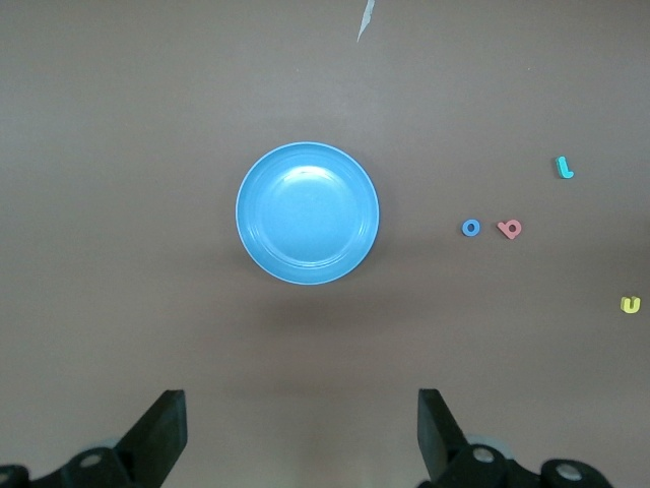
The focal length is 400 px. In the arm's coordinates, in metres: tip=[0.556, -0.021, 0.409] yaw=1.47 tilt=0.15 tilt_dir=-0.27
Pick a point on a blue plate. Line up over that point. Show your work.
Blue plate: at (308, 205)
Where the gripper would land: (327, 226)
Error right in the image ≈ -0.027 m
Error up in the image ≈ 0.028 m
Image right, in the arm's axes = (cos(yaw), sin(yaw)) = (cos(1.47), sin(1.47)) = (0.101, 0.995)
Image up, in the arm's axes = (-sin(yaw), cos(yaw)) = (-0.995, 0.101)
Move = error right × image right + error up × image up = -0.027 × (0.101, 0.995) + 0.028 × (-0.995, 0.101) = (-0.031, -0.024) m
Goal = tip + move = (0.556, -0.021) + (-0.031, -0.024) = (0.525, -0.045) m
Length of the move = √((-0.031)² + (-0.024)²) = 0.039 m
Lined up before the move (within 0.02 m)? 0.039 ≥ 0.02, so no
